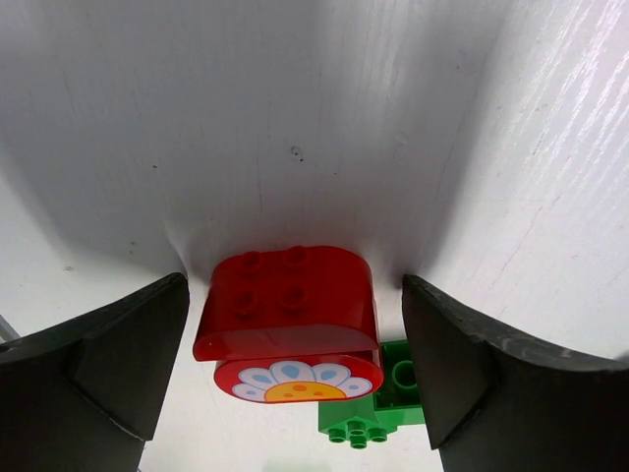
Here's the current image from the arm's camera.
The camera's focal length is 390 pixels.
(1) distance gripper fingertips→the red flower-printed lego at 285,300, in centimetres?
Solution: about 3 centimetres
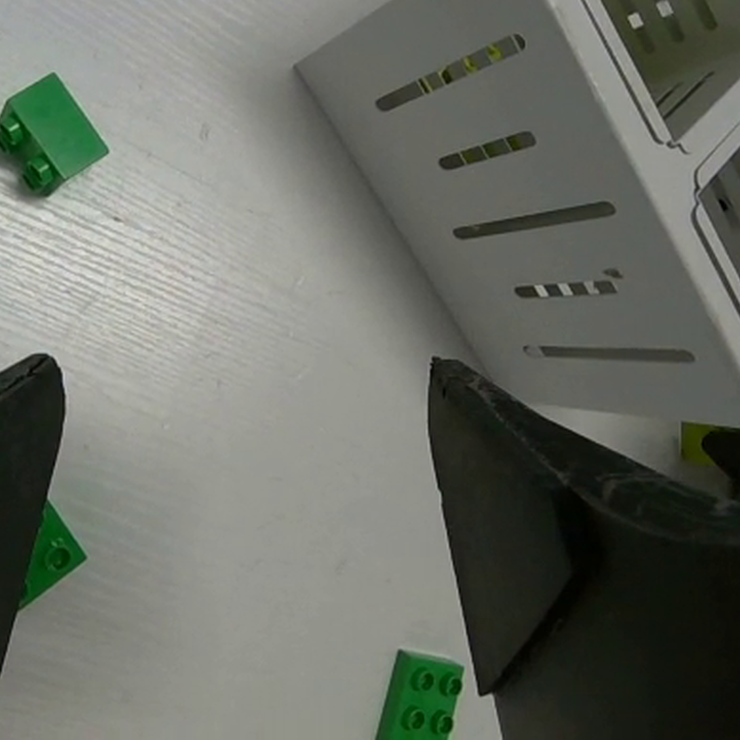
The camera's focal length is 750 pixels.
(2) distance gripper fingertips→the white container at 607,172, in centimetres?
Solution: about 15 centimetres
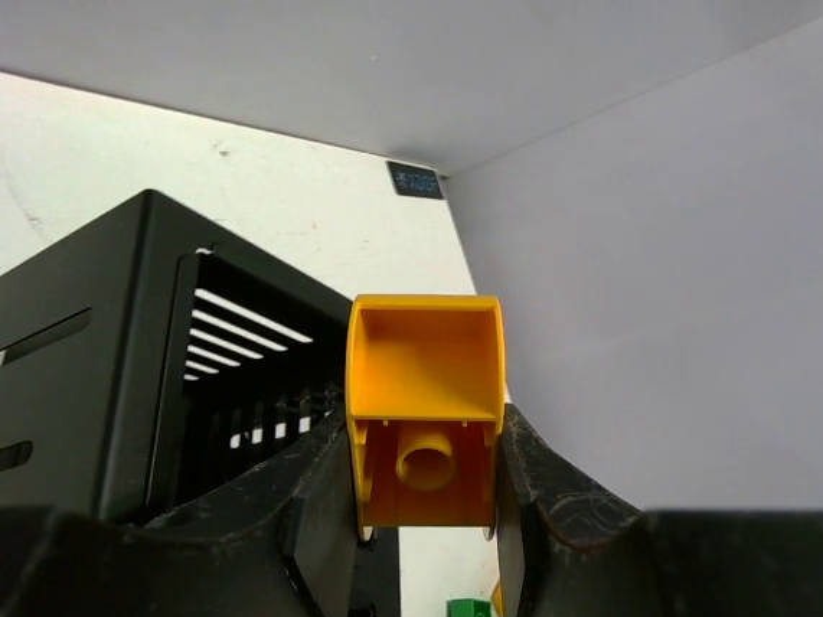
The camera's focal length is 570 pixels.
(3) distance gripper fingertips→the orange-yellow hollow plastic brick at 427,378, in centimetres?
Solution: about 3 centimetres
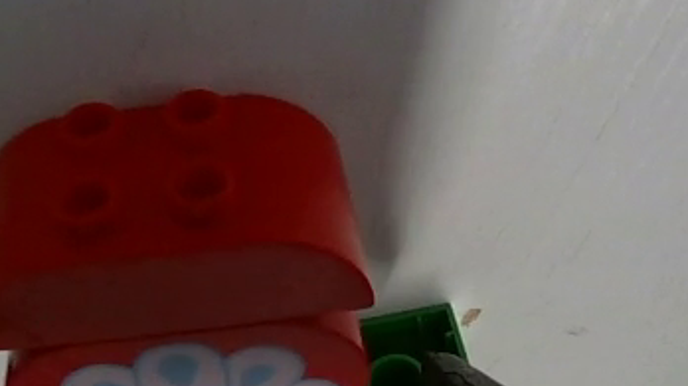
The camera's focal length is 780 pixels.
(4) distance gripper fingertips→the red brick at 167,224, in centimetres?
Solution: about 5 centimetres
